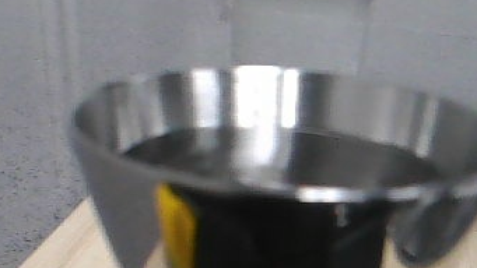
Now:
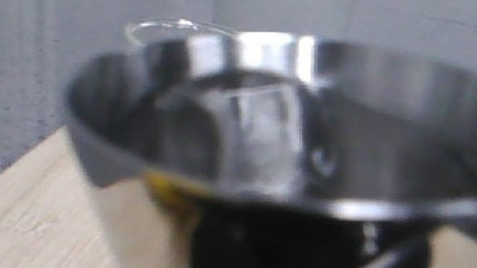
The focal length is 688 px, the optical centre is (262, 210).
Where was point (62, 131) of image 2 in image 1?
[87, 203]
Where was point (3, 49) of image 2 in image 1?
[29, 112]
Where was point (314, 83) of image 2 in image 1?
moved
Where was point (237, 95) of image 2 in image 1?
moved
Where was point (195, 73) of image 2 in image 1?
moved
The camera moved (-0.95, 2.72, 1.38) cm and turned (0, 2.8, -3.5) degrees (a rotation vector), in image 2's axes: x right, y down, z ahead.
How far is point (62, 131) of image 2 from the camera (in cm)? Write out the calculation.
In image 1: (87, 203)
Lens distortion: small
Corrected for the turn = (87, 203) rotated by (0, -2.8, 3.5) degrees = (52, 191)
Disparity in y = 191 − 131 = 60 px
Pixels from centre = 191 − 210 = -19 px
Depth = (focal length × move down − pixels from centre × move ahead) / disparity = (688 × 2.72 − (-19) × 1.38) / 60 = (1871.36 − (-26.22)) / 60 = 1897.58 / 60 = 31.6 cm
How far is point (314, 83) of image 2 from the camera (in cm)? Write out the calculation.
In image 1: it moved, so can't triangulate
Estimated depth ≈ 11.7 cm
